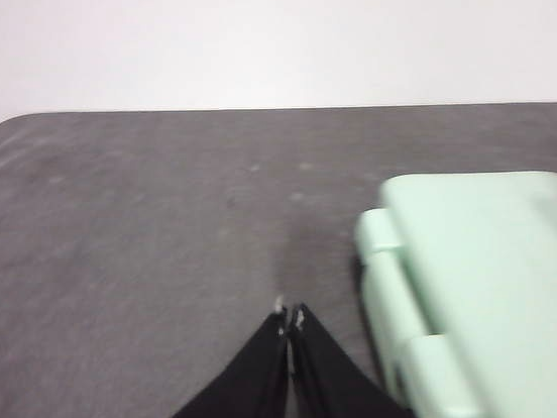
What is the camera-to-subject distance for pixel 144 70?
68.9cm

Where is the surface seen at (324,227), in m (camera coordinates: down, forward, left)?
(0.019, 0.468, -0.047)

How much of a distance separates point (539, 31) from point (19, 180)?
75.4 cm

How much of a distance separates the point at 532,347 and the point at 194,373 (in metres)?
0.216

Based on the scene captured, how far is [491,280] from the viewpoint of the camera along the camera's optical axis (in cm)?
27.4

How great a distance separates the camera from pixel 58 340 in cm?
35.2

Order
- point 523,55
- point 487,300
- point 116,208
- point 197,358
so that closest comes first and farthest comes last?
point 487,300 → point 197,358 → point 116,208 → point 523,55

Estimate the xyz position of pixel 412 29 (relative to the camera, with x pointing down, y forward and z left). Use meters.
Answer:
(-0.267, 0.680, -0.199)

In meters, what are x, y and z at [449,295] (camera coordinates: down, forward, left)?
(0.051, 0.266, -0.100)

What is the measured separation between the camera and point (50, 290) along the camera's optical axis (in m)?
0.397

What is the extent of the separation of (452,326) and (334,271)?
16.9 cm

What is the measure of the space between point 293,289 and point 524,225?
186 millimetres

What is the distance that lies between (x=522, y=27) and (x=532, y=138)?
18.4 cm

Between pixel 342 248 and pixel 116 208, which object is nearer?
pixel 342 248

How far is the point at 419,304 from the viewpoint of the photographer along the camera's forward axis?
11.23 inches

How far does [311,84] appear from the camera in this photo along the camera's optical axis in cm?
71.6

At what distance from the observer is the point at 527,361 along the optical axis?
0.740 feet

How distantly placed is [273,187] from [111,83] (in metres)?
0.337

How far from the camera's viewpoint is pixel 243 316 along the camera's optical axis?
369 mm

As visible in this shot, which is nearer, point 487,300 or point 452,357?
point 452,357

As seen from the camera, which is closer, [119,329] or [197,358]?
[197,358]

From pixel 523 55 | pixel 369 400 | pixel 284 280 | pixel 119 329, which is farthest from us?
pixel 523 55

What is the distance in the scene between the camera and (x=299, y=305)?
1.219 ft
